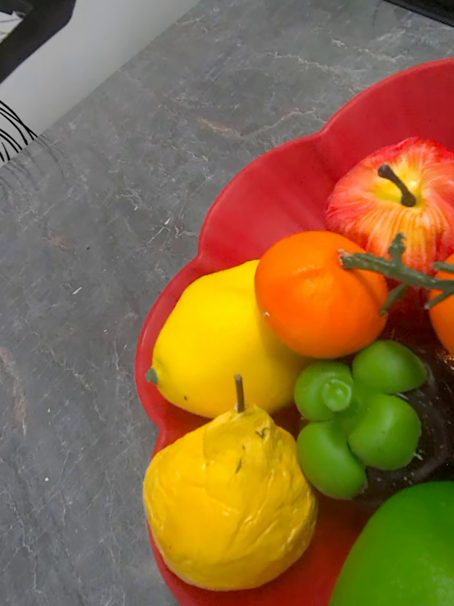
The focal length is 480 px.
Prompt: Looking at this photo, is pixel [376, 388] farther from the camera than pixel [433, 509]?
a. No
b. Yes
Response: b. Yes

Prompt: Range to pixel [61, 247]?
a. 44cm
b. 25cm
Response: a. 44cm

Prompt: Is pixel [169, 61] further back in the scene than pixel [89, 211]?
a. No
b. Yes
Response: b. Yes

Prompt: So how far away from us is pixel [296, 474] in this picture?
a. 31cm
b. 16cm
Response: b. 16cm

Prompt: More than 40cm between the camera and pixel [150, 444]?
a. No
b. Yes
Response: a. No

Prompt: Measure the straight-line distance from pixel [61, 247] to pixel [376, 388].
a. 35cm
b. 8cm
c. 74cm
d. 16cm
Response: a. 35cm

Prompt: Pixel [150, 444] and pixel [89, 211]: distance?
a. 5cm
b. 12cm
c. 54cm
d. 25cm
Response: d. 25cm

